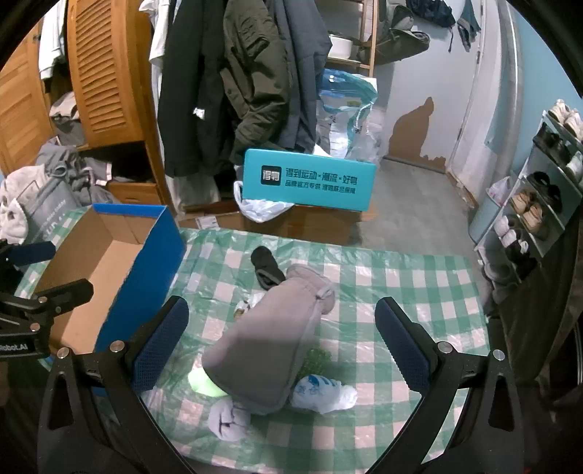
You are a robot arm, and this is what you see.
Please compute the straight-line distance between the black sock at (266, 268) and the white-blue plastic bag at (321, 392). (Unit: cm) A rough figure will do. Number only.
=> 20
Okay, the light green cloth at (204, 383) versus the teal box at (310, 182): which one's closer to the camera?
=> light green cloth
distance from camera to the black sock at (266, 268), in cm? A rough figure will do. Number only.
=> 34
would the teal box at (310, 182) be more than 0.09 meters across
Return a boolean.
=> true
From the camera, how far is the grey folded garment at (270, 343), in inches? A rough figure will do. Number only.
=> 10
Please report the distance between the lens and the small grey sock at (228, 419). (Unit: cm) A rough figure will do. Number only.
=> 19
